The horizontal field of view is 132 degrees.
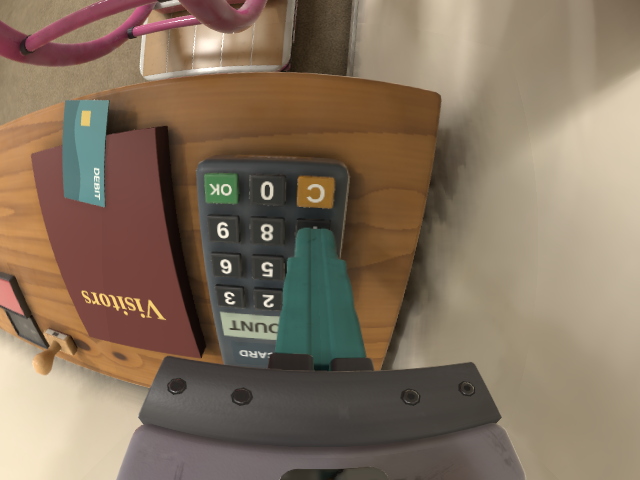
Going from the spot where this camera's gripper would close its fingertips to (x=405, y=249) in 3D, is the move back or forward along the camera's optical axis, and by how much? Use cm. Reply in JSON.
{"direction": "forward", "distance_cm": 5.7}

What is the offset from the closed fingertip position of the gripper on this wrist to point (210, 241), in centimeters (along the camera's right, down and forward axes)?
(-6.9, 0.0, 0.6)

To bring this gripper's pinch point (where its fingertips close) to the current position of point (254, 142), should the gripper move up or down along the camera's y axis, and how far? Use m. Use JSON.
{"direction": "up", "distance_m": 0.070}

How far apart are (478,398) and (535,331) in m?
0.10

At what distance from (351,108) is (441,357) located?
218mm

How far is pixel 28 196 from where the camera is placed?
7.27 inches

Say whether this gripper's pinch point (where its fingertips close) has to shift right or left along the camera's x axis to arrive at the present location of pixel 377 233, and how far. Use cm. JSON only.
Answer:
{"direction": "right", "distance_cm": 4.9}

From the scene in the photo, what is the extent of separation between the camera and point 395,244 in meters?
0.22

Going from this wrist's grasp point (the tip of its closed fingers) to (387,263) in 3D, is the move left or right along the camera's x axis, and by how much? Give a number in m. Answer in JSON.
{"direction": "right", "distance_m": 0.060}

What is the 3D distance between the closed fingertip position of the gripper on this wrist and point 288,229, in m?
0.02

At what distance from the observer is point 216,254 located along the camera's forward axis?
179 mm

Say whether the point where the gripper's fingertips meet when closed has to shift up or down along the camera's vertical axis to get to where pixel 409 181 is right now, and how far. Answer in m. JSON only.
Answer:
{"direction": "up", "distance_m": 0.045}

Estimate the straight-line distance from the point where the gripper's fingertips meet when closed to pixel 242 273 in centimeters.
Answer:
5.8

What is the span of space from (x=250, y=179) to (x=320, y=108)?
71 millimetres

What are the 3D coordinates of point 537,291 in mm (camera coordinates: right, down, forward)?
(119, 28, 118)

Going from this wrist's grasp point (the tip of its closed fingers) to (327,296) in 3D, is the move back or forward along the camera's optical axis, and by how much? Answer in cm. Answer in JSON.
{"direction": "back", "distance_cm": 6.5}

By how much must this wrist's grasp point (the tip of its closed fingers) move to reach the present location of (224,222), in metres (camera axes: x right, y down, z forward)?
(-0.057, -0.012, 0.000)

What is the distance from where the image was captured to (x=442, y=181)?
9.51 inches

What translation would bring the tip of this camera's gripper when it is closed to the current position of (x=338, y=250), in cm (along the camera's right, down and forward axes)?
(1.6, 0.6, 1.9)

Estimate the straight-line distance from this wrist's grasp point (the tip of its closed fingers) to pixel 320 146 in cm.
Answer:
6.9
